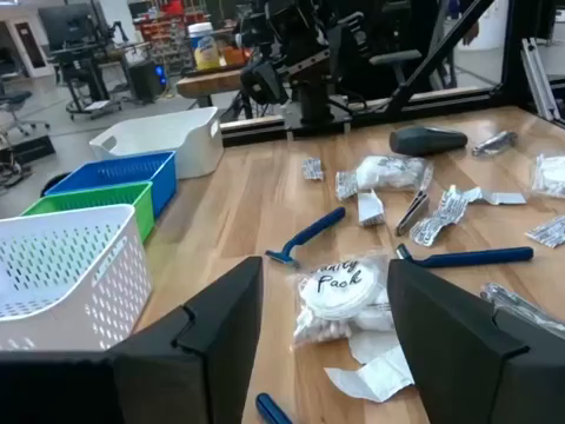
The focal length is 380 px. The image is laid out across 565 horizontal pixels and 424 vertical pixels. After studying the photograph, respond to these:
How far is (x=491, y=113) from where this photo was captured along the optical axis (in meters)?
0.594

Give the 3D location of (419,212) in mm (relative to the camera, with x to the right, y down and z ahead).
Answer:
(137, 1, 376)

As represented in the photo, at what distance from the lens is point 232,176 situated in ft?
1.776

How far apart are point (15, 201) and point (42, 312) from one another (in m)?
3.147

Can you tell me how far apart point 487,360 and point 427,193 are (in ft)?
1.217

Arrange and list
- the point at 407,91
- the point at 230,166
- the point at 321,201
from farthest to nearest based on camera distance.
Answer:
the point at 407,91
the point at 230,166
the point at 321,201

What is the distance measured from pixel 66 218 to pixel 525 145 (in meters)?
0.533

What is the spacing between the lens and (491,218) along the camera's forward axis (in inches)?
13.79

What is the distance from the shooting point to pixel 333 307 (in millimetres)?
274

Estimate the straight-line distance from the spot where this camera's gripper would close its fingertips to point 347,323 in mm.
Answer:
178

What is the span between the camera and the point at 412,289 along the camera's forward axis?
8.8cm

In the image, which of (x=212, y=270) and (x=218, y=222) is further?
(x=218, y=222)

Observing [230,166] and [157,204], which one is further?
[230,166]

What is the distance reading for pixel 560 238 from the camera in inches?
12.11

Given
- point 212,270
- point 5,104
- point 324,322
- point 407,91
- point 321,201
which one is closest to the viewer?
point 324,322

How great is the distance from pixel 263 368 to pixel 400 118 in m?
0.563

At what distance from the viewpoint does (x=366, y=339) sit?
0.251 metres

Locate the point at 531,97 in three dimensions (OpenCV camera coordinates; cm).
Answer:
(44.2, -20.4, 65.9)

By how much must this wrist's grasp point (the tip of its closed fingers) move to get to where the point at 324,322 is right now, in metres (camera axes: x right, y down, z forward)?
(0.017, 0.060, 0.166)

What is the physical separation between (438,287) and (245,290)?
0.140 ft

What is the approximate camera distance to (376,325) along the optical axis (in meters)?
0.261

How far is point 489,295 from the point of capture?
10.46 inches

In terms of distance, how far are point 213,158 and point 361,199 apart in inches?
11.45

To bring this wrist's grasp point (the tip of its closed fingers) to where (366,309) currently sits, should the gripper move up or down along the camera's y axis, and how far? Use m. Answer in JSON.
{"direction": "down", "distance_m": 0.051}

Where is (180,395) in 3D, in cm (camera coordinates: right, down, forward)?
(-1.3, 2.4, 4.9)

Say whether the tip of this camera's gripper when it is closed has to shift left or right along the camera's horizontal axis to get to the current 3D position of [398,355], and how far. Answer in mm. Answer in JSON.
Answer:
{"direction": "right", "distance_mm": 59}

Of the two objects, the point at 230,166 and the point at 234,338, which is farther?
the point at 230,166
